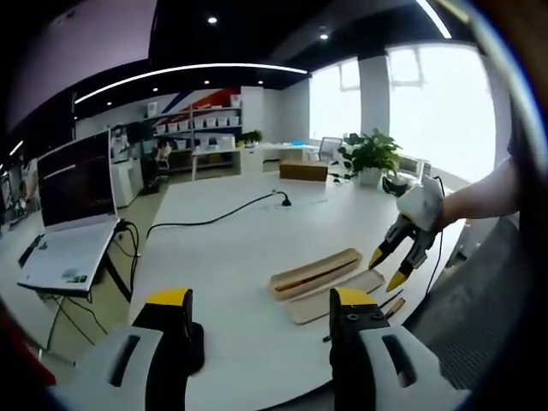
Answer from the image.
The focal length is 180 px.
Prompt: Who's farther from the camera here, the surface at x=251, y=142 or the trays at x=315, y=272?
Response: the surface at x=251, y=142

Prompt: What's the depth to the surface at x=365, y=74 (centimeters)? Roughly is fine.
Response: 243 cm

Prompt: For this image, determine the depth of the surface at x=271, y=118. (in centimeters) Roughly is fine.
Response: 597 cm

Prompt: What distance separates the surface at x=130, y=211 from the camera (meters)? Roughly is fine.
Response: 2.84 m

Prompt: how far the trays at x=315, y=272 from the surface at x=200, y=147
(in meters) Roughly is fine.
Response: 3.99 m

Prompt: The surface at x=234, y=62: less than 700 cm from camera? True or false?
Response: true

